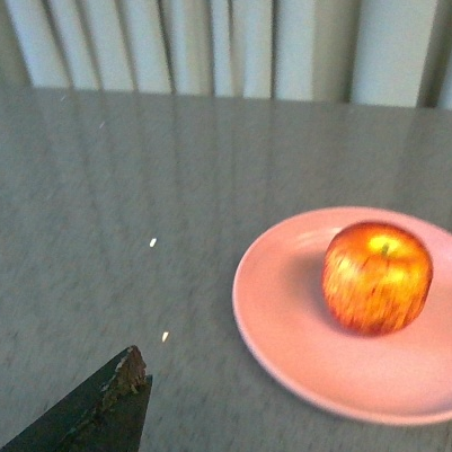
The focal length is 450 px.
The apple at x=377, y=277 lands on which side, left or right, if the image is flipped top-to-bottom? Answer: right
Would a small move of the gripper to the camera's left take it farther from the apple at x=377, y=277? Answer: yes
